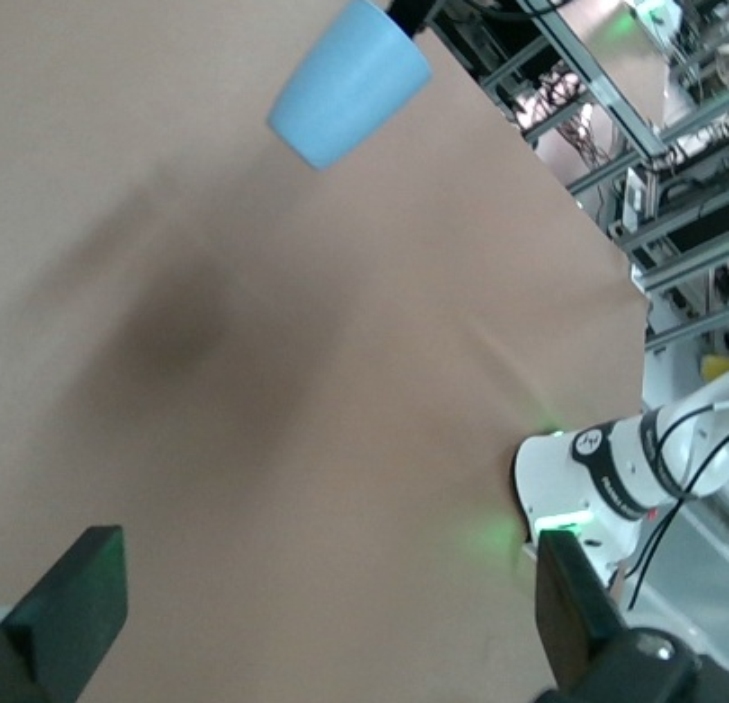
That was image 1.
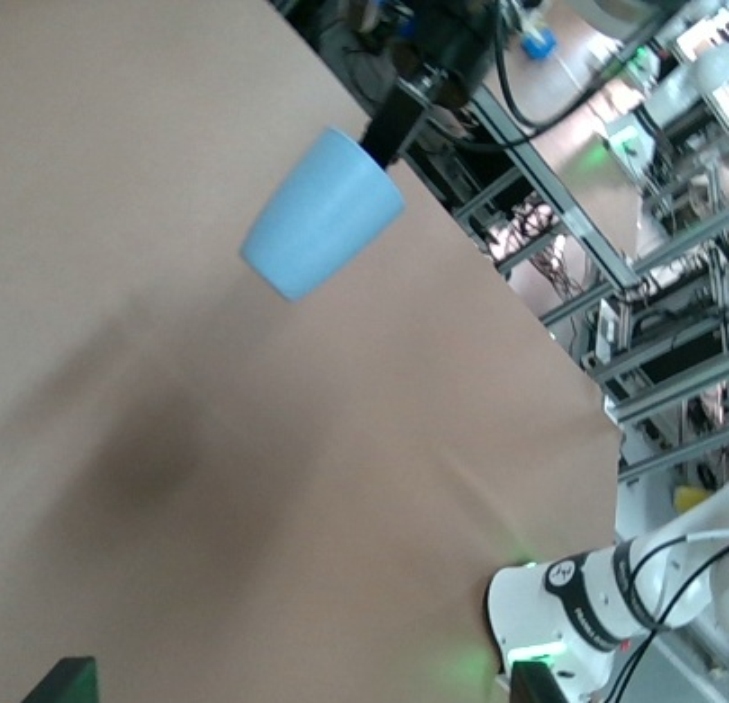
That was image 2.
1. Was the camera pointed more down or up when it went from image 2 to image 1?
down
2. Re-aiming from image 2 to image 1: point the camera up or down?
down
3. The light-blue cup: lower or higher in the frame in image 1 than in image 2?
higher
